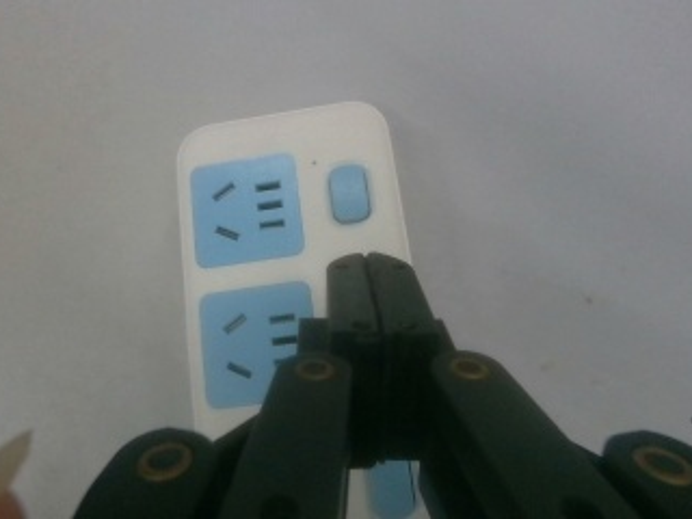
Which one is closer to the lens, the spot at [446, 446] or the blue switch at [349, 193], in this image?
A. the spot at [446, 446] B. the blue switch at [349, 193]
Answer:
A
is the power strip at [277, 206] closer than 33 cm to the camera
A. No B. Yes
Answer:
B
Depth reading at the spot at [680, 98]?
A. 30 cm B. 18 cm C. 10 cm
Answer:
B
